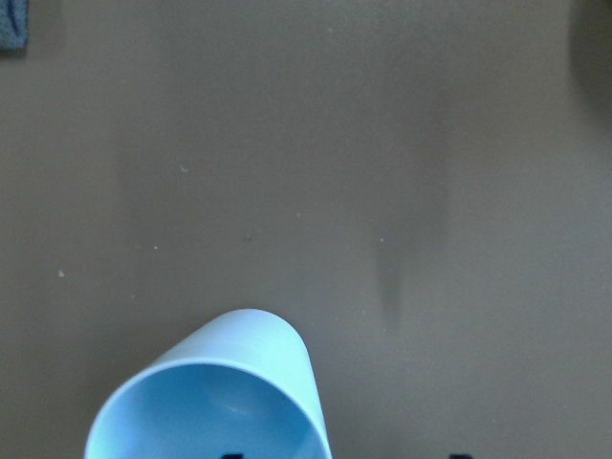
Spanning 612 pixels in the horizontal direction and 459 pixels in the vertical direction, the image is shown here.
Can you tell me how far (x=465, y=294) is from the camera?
0.206 metres

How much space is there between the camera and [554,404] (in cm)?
21.0

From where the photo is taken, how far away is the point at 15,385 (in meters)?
0.219

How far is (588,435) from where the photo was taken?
21.1cm

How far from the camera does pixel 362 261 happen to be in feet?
0.675

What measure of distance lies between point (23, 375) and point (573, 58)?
297 millimetres

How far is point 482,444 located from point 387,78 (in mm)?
179

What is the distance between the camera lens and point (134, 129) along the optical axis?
203mm

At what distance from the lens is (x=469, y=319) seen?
207 millimetres

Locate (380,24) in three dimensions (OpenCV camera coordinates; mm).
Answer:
(32, -89, 194)

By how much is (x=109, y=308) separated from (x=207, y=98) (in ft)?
0.361

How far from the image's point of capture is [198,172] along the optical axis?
204 millimetres

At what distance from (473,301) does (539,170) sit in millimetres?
66

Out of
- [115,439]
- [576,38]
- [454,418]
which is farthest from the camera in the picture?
[454,418]

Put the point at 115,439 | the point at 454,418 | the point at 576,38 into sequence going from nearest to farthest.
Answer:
the point at 115,439 < the point at 576,38 < the point at 454,418

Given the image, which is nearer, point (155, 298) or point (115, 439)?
point (115, 439)

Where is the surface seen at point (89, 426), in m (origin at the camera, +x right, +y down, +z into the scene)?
(-0.109, 0.099, 0.220)

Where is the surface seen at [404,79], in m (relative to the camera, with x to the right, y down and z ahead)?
(0.043, -0.066, 0.196)

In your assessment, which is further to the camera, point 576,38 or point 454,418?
point 454,418

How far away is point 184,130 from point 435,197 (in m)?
0.119

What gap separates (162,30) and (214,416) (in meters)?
0.176

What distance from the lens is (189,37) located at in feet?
0.647
